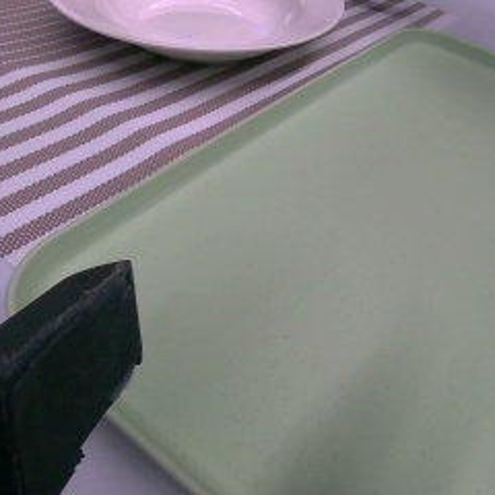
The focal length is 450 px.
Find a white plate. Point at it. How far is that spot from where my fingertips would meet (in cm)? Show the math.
Where the fingertips would meet: at (353, 277), depth ≈ 11.4 cm
White plate: at (192, 29), depth ≈ 34.0 cm
Ahead = object depth - fingertip depth = 34.0 - 11.4 = 22.6 cm
Right of the fingertips ≈ -10.3 cm
Down from the fingertips ≈ -17.4 cm
Straight-line distance = √(ahead² + right² + down²) = √(22.6² + (-10.3)² + (-17.4)²) = 30.3 cm
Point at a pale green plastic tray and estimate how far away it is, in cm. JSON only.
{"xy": [361, 244], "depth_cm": 22.1}
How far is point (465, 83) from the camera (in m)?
0.348
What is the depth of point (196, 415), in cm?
15.6
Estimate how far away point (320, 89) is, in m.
0.303
